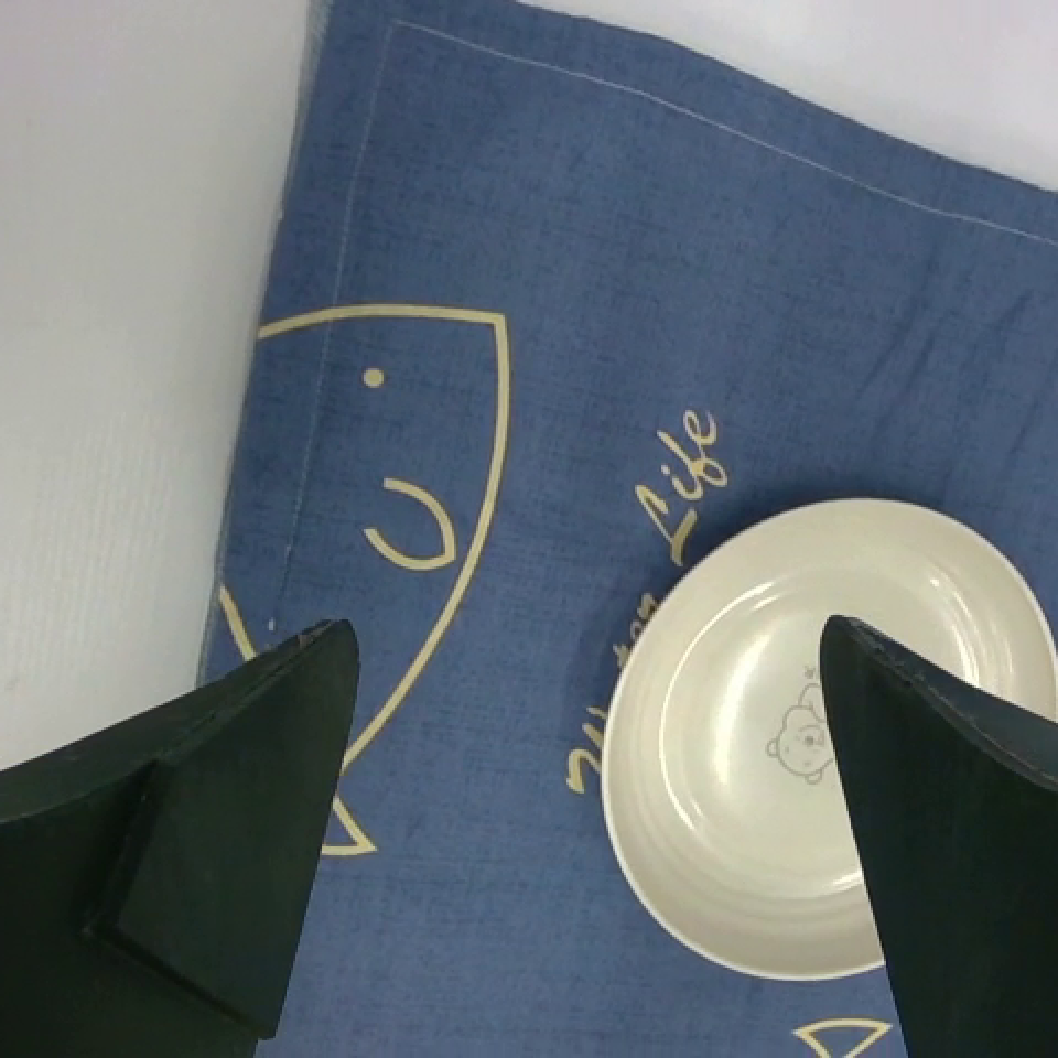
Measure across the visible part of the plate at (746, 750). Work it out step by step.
True size ≈ 19.7 cm
Edge pixels: (665, 929), (962, 523)
Apparent size = √((962 − 665)² + (929 − 523)²) = 503 px
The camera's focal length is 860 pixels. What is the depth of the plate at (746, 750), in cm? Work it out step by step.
Depth = focal length × true size ÷ apparent size = 860 × 19.7 ÷ 503 = 33.7 cm
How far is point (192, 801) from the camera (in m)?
0.09
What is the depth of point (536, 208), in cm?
30.2
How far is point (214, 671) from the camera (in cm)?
30.5
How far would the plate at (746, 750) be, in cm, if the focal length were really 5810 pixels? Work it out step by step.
Depth = focal length × true size ÷ apparent size = 5810 × 19.7 ÷ 503 = 227.5 cm
